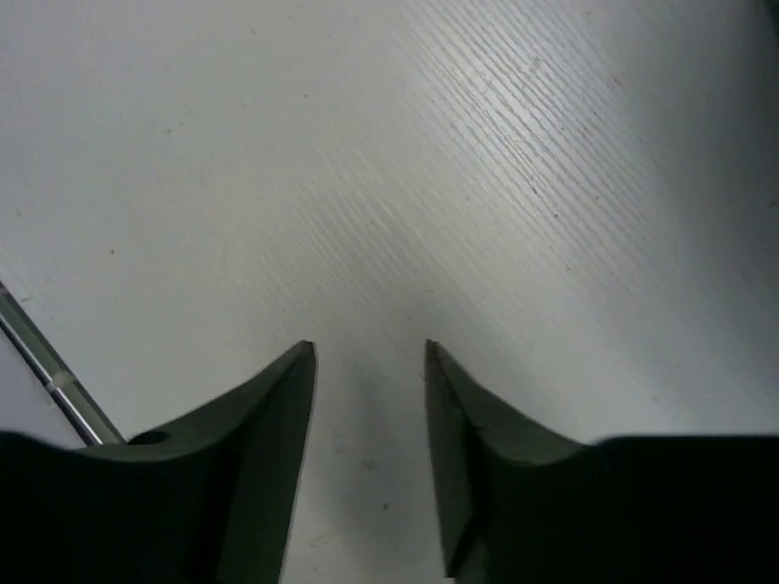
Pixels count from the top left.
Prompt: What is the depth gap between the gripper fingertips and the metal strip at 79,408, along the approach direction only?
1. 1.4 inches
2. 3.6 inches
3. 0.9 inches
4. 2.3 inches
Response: 1

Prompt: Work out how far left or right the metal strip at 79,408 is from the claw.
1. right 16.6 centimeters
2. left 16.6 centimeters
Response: 2

